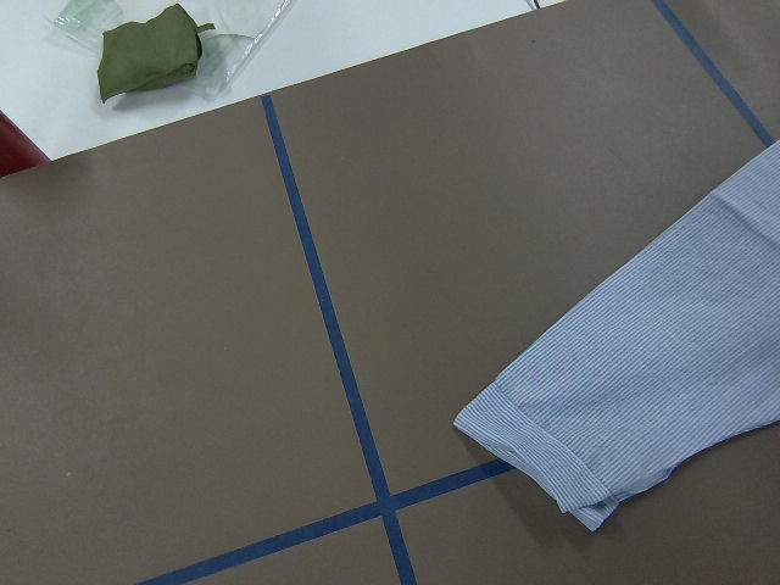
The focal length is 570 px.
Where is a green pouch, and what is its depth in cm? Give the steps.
Pixel: (148, 50)
Edges: (99, 66), (200, 36)
Size in the image = sqrt((200 - 99)**2 + (66 - 36)**2) = 105 px
Actual size ~ 12.8 cm
Depth = focal length * actual size / size in the image = 570 * 12.8 / 105 = 69.5 cm
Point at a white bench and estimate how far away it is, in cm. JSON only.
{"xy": [73, 110], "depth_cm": 69.9}
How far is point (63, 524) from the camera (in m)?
0.407
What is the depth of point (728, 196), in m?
0.460
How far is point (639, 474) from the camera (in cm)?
37.8
